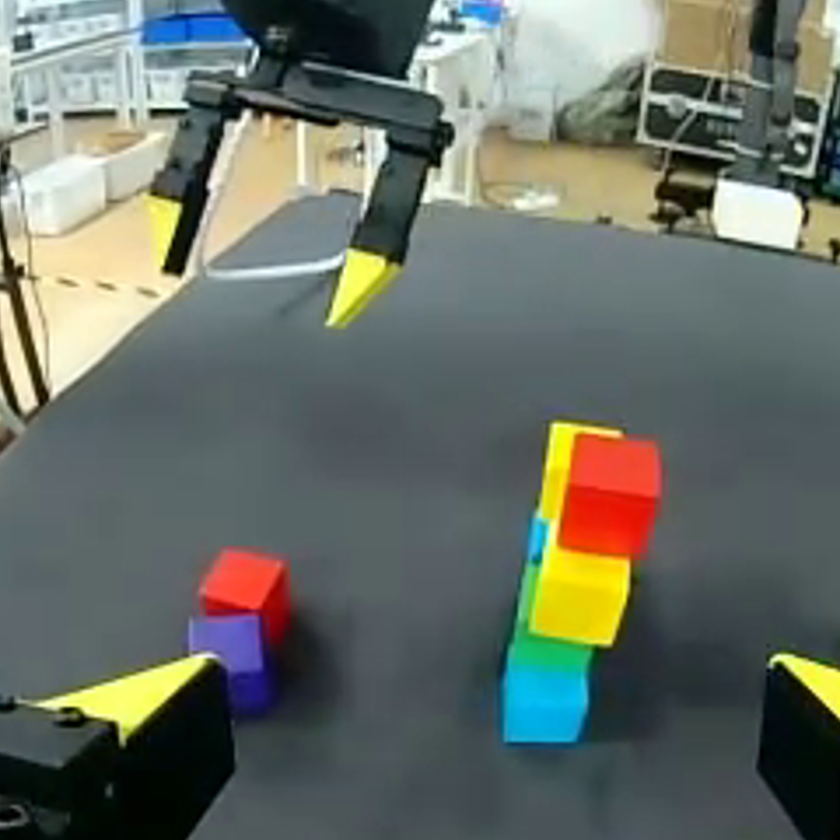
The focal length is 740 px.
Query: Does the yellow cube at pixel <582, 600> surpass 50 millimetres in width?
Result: No.
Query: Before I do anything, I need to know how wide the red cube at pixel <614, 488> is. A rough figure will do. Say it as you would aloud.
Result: Thirty millimetres.
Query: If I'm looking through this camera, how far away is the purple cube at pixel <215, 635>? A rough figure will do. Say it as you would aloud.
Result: Two hundred seventy-one millimetres.
